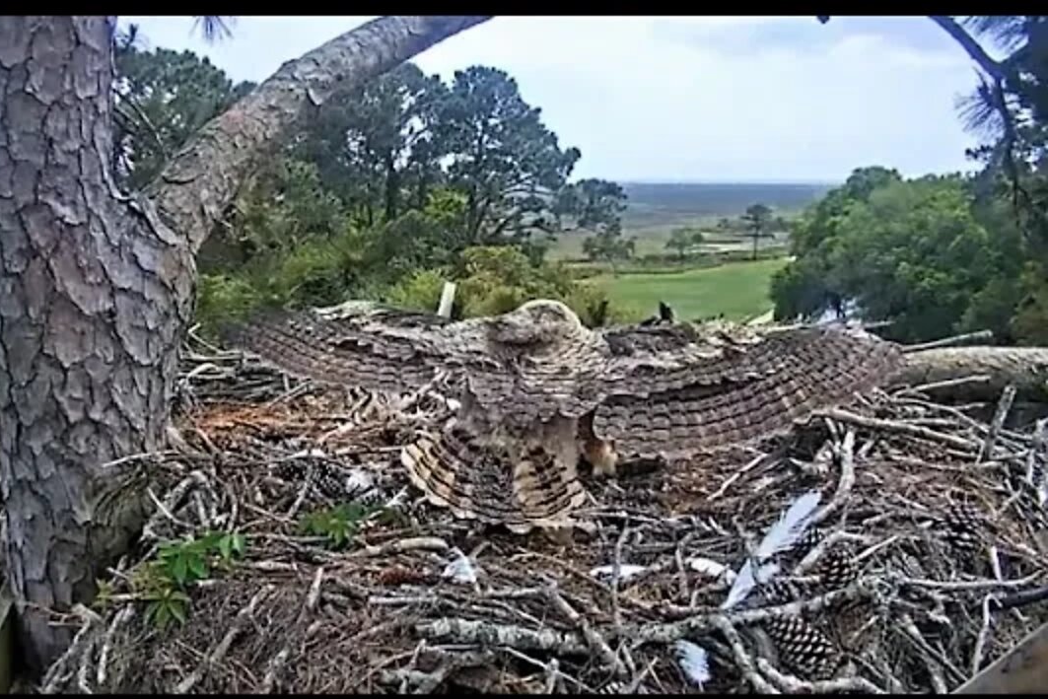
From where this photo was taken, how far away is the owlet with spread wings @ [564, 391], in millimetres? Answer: 2656
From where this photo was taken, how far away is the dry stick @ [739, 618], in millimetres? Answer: 2236
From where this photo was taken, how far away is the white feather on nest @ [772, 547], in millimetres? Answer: 2491
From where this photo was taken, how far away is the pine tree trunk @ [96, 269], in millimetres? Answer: 2422
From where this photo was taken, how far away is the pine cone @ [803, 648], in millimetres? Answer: 2207
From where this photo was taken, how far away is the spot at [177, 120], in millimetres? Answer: 3081
